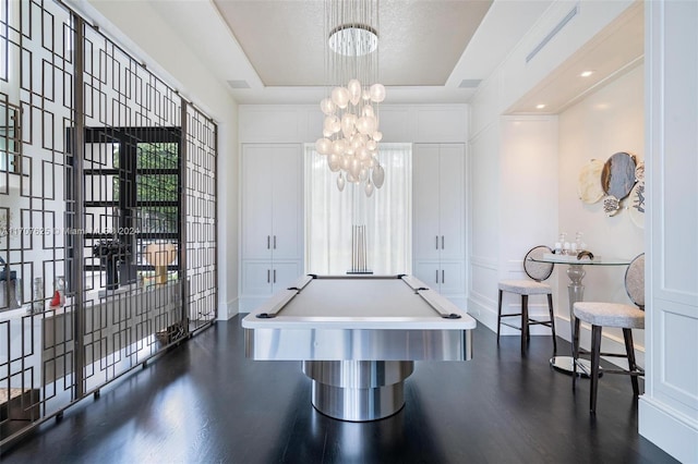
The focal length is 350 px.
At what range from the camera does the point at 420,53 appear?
4.01 metres

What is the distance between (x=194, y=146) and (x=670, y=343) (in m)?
4.78

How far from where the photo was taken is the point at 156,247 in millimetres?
3701

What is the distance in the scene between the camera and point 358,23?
132 inches

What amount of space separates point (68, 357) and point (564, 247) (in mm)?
4549

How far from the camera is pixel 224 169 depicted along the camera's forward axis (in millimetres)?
5004

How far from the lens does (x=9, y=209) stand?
80.6 inches

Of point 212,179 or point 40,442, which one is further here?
point 212,179

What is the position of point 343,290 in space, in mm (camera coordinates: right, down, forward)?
(-52, 502, 2988)

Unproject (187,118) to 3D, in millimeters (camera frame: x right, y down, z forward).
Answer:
(-1941, -1366, 4164)

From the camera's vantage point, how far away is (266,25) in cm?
346

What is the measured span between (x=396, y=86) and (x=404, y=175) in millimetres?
1320

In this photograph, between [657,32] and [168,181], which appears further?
[168,181]

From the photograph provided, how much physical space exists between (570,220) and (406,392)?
9.37 ft

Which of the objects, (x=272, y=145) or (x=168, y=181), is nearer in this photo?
(x=168, y=181)

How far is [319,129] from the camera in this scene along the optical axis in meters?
5.48

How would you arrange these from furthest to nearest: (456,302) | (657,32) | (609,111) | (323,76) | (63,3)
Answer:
(456,302)
(323,76)
(609,111)
(63,3)
(657,32)

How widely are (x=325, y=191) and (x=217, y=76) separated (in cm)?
215

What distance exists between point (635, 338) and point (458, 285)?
251 centimetres

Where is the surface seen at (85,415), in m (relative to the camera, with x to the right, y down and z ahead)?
(-1.80, 1.25, 2.37)

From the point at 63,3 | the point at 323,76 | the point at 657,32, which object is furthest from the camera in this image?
the point at 323,76

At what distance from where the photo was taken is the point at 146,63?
3.25m

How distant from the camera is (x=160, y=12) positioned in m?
3.18
